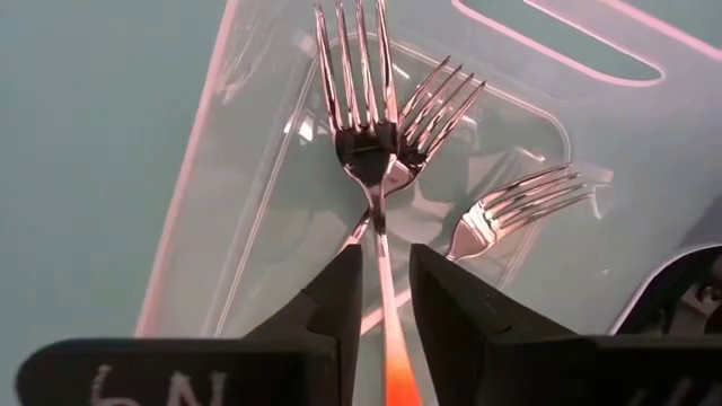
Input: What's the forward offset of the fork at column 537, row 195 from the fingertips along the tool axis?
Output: 59 mm.
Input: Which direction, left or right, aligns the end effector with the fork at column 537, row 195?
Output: Right.
